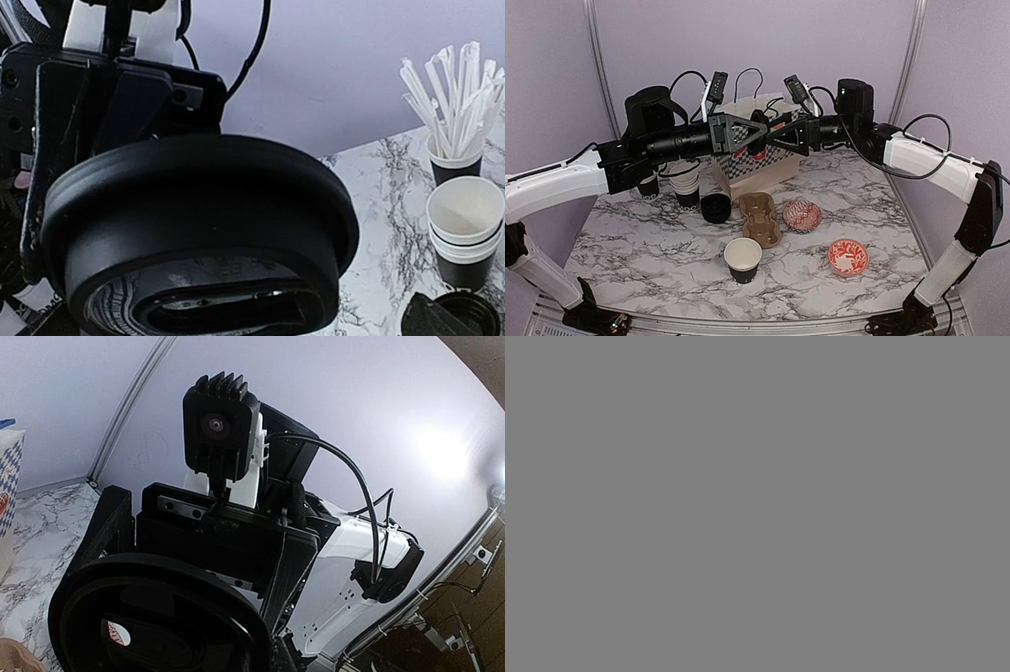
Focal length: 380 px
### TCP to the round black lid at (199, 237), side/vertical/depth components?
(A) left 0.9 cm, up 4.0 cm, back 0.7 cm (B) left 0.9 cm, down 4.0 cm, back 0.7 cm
A

